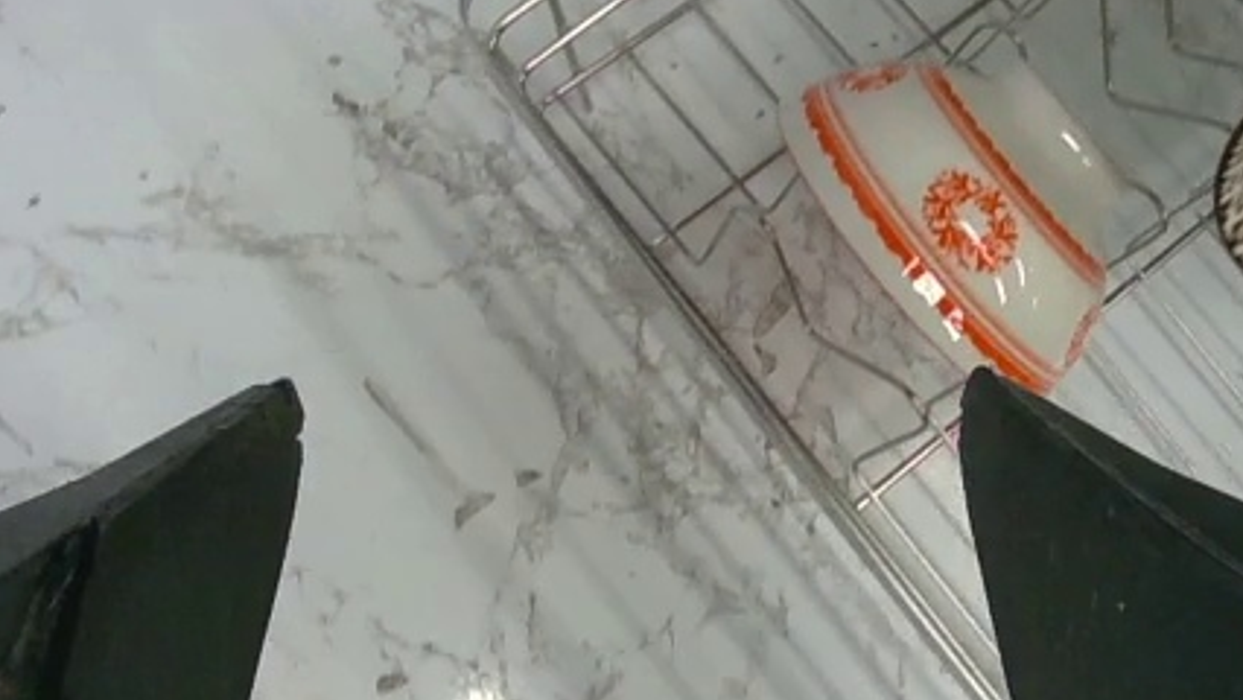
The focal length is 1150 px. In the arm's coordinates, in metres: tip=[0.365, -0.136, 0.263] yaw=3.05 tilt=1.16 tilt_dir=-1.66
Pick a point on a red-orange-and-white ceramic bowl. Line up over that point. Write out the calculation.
Red-orange-and-white ceramic bowl: pixel (952, 211)
Going straight down, the gripper lands at: (642, 515)
Error right in the image ≈ 0.077 m
Error up in the image ≈ 0.065 m
Image right, in the arm's axes = (cos(yaw), sin(yaw)) = (cos(3.05), sin(3.05)) = (-0.996, 0.091)
Image up, in the arm's axes = (-sin(yaw), cos(yaw)) = (-0.091, -0.996)
Move = error right × image right + error up × image up = 0.077 × (-0.996, 0.091) + 0.065 × (-0.091, -0.996) = (-0.083, -0.058) m
Target = tip + move = (0.365, -0.136) + (-0.083, -0.058) = (0.282, -0.194) m
Length of the move = √((-0.083)² + (-0.058)²) = 0.101 m
Lined up before moving (within 0.02 m)? 0.101 ≥ 0.02, so no
